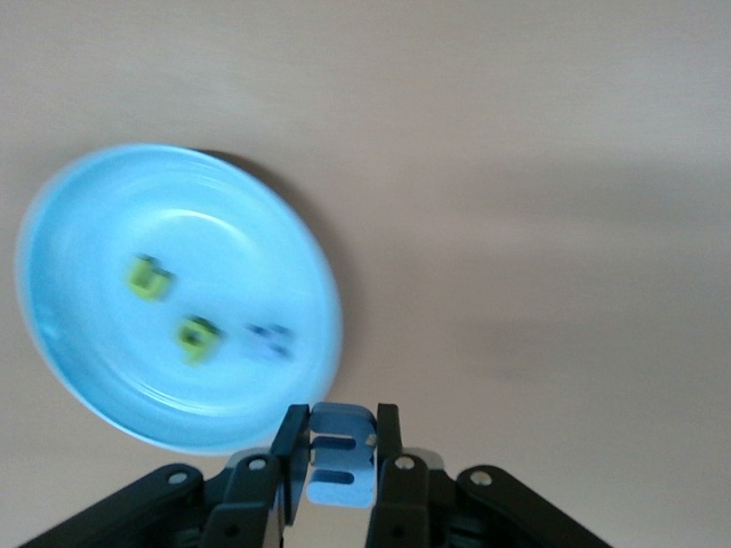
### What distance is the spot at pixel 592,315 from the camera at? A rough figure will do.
I'd say 11 inches.

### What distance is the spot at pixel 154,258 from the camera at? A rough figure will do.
I'd say 11 inches.

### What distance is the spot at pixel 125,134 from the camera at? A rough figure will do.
I'd say 10 inches.

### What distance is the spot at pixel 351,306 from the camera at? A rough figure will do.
I'd say 11 inches.

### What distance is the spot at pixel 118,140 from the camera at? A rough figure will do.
I'd say 10 inches.

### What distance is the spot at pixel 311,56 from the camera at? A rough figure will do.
I'd say 9 inches.

